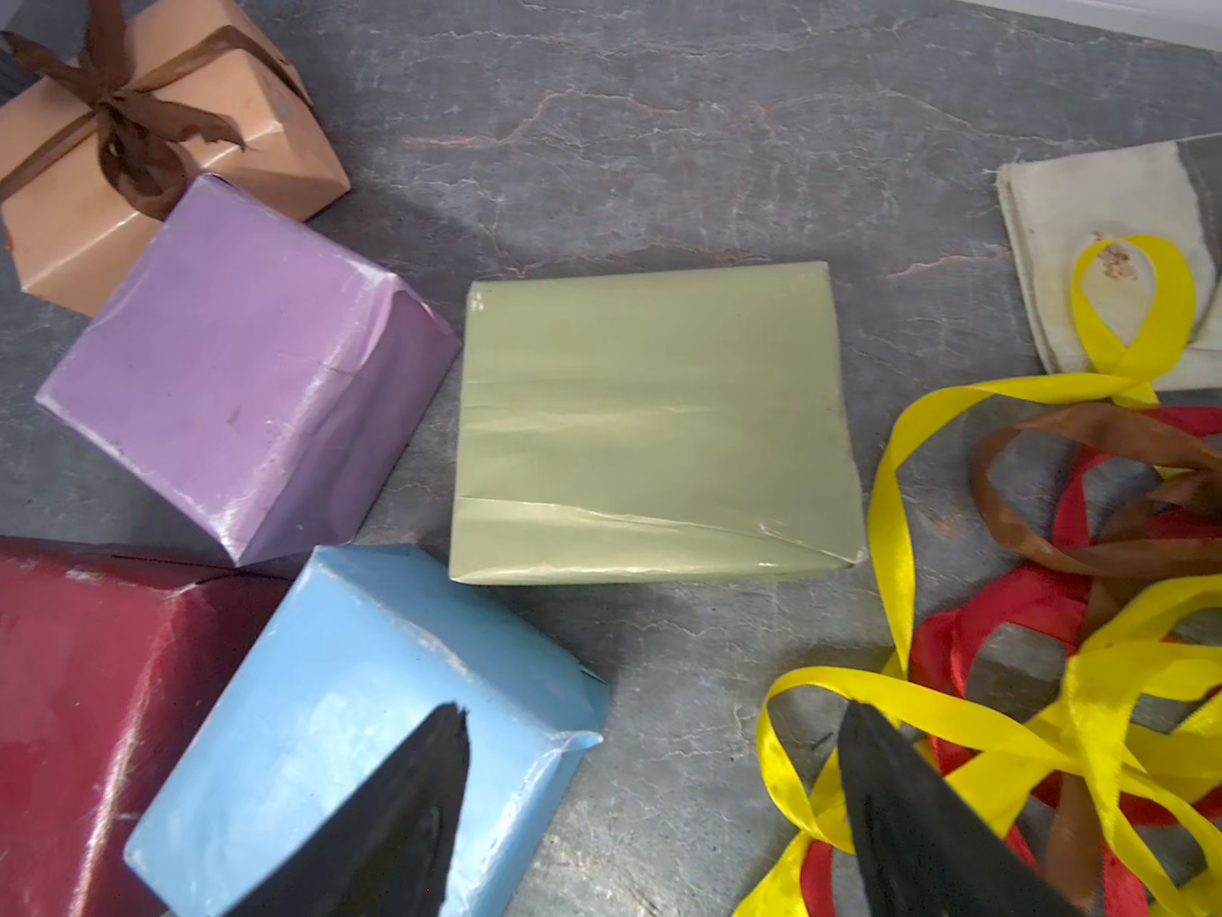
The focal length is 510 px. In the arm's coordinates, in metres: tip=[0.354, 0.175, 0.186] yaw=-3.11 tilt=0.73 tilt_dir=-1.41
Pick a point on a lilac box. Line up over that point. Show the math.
Lilac box: pixel (252, 373)
Going straight down, the gripper lands at: (688, 645)
Gap right in the picture ≈ -0.192 m
Gap up in the picture ≈ 0.112 m
Picture right, in the arm's axes = (cos(yaw), sin(yaw)) = (cos(-3.11), sin(-3.11)) = (-1.000, -0.032)
Picture up, in the arm's axes = (-sin(yaw), cos(yaw)) = (0.032, -1.000)
Move = gap right × picture right + gap up × picture up = -0.192 × (-1.000, -0.032) + 0.112 × (0.032, -1.000) = (0.196, -0.106) m
Target = tip + move = (0.354, 0.175) + (0.196, -0.106) = (0.550, 0.069) m
Length of the move = √(0.196² + (-0.106)²) = 0.223 m
Lined up already (within 0.02 m)? 0.223 ≥ 0.02, so no
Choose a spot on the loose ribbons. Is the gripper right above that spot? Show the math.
Loose ribbons: pixel (1149, 556)
Going straight down, the gripper lands at: (688, 645)
Gap right in the picture ≈ 0.213 m
Gap up in the picture ≈ 0.040 m
Picture right, in the arm's axes = (cos(yaw), sin(yaw)) = (cos(-3.11), sin(-3.11)) = (-1.000, -0.032)
Picture up, in the arm's axes = (-sin(yaw), cos(yaw)) = (0.032, -1.000)
Move = gap right × picture right + gap up × picture up = 0.213 × (-1.000, -0.032) + 0.040 × (0.032, -1.000) = (-0.212, -0.047) m
Target = tip + move = (0.354, 0.175) + (-0.212, -0.047) = (0.142, 0.128) m
Length of the move = √((-0.212)² + (-0.047)²) = 0.217 m
Lined up (within 0.02 m)? 0.217 ≥ 0.02, so no
